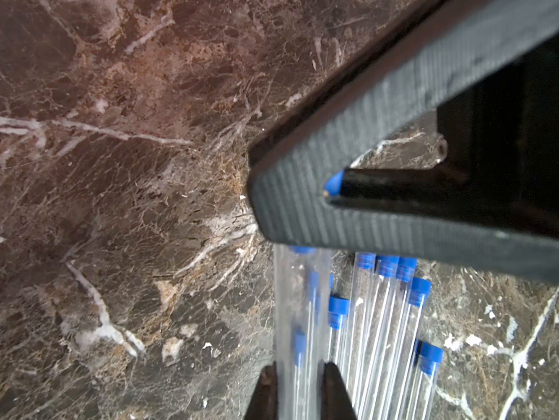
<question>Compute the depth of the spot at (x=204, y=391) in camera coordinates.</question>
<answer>186 mm</answer>
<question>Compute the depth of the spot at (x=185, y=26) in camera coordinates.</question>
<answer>219 mm</answer>
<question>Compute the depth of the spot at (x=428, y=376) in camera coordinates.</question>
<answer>212 mm</answer>
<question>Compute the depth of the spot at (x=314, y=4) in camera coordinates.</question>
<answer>242 mm</answer>
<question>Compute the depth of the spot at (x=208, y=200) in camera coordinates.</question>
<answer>204 mm</answer>
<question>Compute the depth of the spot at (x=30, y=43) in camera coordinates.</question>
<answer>198 mm</answer>
